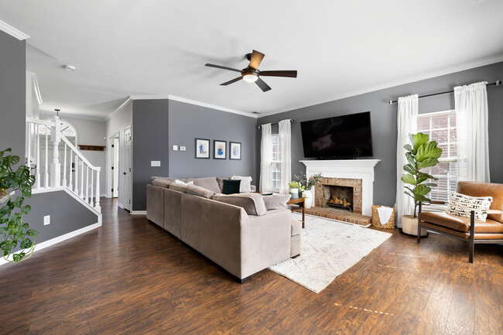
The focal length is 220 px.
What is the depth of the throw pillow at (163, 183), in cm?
409.0
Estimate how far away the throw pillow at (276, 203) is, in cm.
259.8
